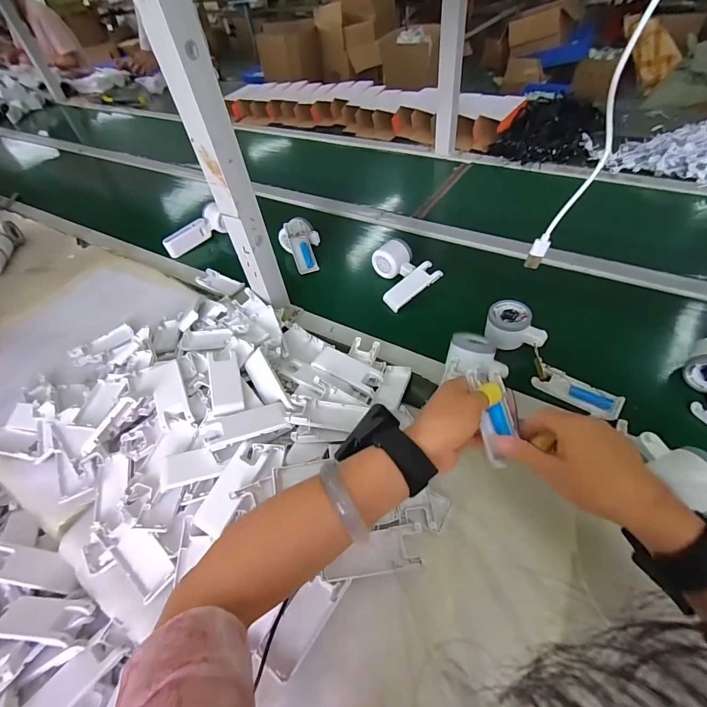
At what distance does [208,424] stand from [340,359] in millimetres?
193

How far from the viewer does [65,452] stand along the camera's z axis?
0.47 meters

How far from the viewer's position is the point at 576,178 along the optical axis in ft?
2.73

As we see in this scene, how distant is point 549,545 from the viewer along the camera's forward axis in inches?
15.58

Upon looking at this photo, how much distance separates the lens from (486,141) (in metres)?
0.98

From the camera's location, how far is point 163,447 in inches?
18.06

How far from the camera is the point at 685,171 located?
2.573 feet

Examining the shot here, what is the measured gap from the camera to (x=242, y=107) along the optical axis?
1360mm

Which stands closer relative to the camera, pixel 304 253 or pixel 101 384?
pixel 101 384

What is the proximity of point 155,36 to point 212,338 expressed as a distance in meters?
0.36

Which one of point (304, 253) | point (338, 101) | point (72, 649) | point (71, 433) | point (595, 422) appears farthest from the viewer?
point (338, 101)

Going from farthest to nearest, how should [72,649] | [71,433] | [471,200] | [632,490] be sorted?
1. [471,200]
2. [71,433]
3. [72,649]
4. [632,490]

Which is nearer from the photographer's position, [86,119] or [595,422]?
[595,422]

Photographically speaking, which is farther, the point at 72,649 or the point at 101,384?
the point at 101,384

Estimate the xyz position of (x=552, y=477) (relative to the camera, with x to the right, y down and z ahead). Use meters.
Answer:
(0.171, 0.107, 0.325)

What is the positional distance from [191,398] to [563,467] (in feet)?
1.39

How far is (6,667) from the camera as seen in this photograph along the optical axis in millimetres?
363

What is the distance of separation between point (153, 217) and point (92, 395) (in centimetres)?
209.8

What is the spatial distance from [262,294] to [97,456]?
0.32 metres

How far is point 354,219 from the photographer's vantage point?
85.0 cm

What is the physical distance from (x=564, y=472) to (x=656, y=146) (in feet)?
2.90

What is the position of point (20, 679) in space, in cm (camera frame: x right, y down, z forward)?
(-32.2, 31.6, 36.8)

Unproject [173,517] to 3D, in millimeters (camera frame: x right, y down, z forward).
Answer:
(-197, 180, 417)
